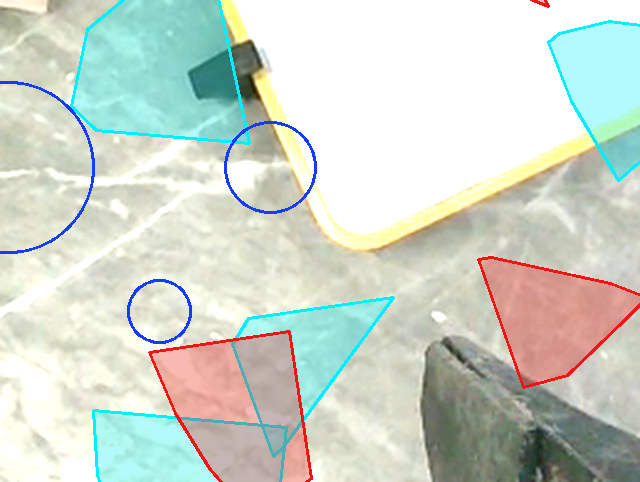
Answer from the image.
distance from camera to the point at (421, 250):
42.4 centimetres.
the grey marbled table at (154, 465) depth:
37.2 centimetres.
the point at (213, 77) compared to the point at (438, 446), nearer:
The point at (438, 446).
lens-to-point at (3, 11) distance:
40.6 centimetres.
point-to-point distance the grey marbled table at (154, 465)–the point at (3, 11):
20.2 centimetres.
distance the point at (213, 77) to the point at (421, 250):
11.6 centimetres.
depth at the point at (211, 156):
41.2 centimetres.
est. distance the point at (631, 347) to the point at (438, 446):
31.6 centimetres.
